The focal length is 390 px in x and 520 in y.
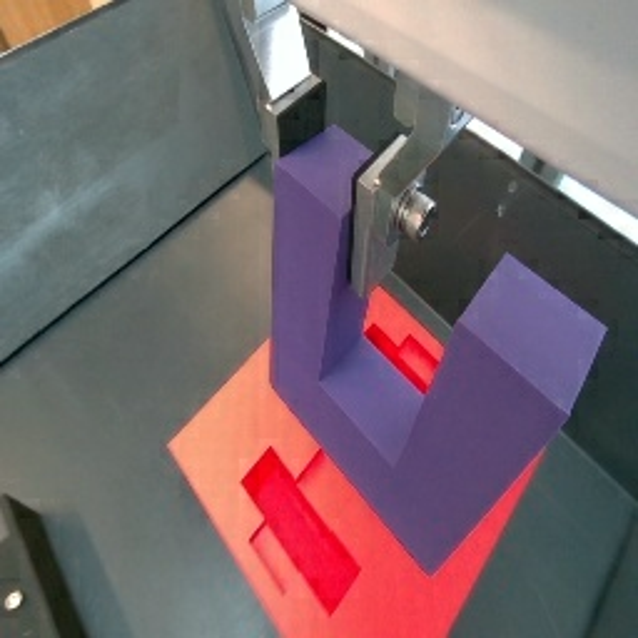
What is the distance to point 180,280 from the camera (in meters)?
0.479

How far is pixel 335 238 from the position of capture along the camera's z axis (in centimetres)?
12.5

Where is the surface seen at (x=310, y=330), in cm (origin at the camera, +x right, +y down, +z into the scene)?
(-0.1, 0.4, 15.6)

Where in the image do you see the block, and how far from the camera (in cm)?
(399, 377), 17.5 cm

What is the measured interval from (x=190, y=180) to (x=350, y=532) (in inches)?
15.55

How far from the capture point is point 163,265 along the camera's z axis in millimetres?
490

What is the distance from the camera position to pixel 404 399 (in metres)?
0.169

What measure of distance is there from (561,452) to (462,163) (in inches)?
9.28

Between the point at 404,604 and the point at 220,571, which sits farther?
the point at 220,571

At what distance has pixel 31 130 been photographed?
0.438 m

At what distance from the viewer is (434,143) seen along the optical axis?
0.106 meters

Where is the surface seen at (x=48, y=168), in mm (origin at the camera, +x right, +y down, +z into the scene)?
(-305, -131, 446)

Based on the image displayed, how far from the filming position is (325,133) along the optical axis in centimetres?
14.1

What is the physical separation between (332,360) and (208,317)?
316 mm

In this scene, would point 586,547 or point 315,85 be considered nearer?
point 315,85

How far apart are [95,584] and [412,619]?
268 mm

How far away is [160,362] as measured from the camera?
1.412 feet
